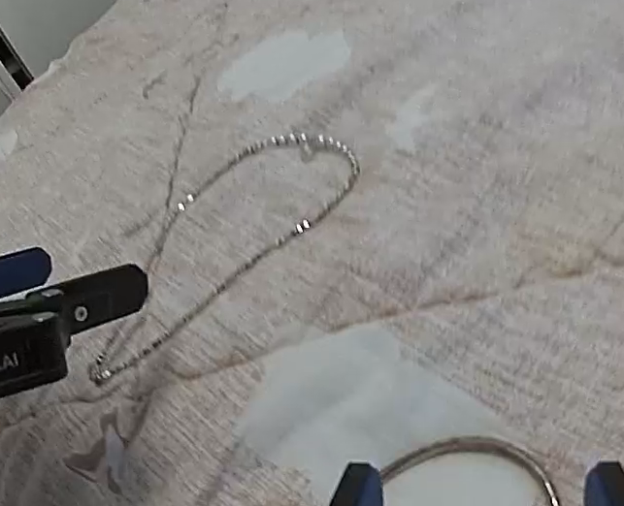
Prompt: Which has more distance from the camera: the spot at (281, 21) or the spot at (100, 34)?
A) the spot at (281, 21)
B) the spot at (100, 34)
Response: B

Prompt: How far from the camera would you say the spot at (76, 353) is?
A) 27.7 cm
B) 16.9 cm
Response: A

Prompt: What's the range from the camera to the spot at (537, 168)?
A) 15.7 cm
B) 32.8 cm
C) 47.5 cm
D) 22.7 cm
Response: D

